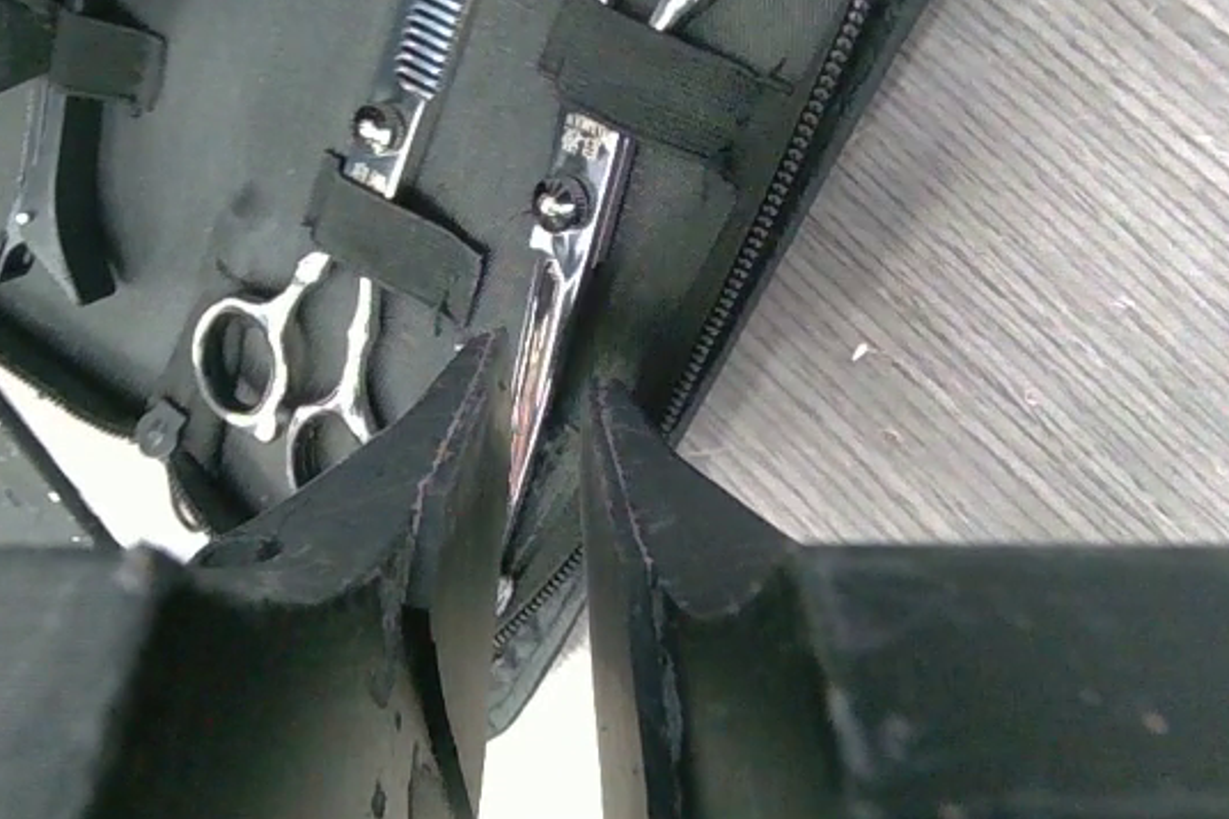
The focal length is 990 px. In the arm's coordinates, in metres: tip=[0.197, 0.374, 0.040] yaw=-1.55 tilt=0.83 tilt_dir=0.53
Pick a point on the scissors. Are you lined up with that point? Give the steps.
Scissors: pixel (581, 191)
Spot straight below the gripper: (572, 370)
Error right in the image: about 0.001 m
Error up in the image: about 0.029 m
Image right, in the arm's axes = (cos(yaw), sin(yaw)) = (cos(-1.55), sin(-1.55)) = (0.021, -1.000)
Image up, in the arm's axes = (-sin(yaw), cos(yaw)) = (1.000, 0.021)
Move = error right * image right + error up * image up = 0.001 * (0.021, -1.000) + 0.029 * (1.000, 0.021) = (0.029, 0.000) m
New position = tip + move = (0.197, 0.374) + (0.029, 0.000) = (0.226, 0.374) m
Distance to move = sqrt(0.029^2 + 0.000^2) = 0.029 m
Lined up (within 0.02 m)? 0.029 >= 0.02, so no
